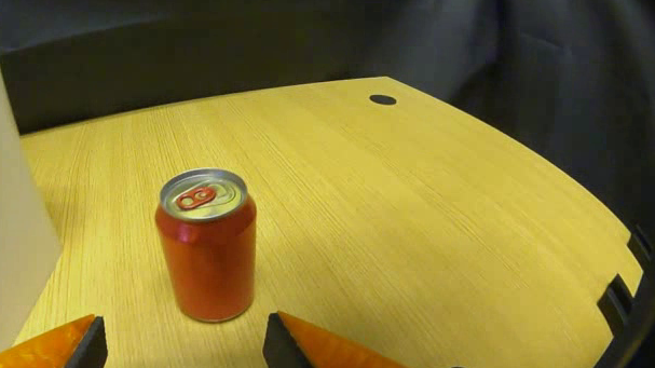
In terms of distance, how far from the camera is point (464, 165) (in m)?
0.47

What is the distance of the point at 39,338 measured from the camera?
8.3cm

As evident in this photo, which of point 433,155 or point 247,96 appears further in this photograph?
point 247,96

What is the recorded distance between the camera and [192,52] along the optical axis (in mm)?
498

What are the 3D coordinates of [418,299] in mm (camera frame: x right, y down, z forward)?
(83, 104, 270)

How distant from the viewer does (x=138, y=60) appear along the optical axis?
17.80 inches

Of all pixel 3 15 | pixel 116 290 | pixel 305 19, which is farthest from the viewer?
pixel 305 19

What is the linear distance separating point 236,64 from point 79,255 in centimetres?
45.3

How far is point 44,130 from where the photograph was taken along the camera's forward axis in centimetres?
43.9

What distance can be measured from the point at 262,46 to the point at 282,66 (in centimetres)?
5.7

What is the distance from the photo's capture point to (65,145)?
40.7 cm

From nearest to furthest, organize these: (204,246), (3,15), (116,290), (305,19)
(204,246), (116,290), (3,15), (305,19)

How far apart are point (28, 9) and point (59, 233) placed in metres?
0.39

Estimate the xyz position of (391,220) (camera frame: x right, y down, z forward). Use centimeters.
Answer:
(6.8, 4.1, 35.3)

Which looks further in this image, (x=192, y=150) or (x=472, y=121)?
(x=472, y=121)

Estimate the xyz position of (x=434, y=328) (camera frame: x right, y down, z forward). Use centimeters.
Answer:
(9.6, 12.4, 24.7)

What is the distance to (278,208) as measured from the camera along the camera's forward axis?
34.7cm

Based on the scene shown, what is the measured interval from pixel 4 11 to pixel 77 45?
0.14 metres

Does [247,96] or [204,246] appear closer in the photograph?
[204,246]

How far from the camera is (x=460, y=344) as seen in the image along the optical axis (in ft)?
0.77

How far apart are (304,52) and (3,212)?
57.3 cm

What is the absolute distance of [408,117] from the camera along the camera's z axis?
1.945 ft

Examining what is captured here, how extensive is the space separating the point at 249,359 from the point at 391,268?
0.490 feet
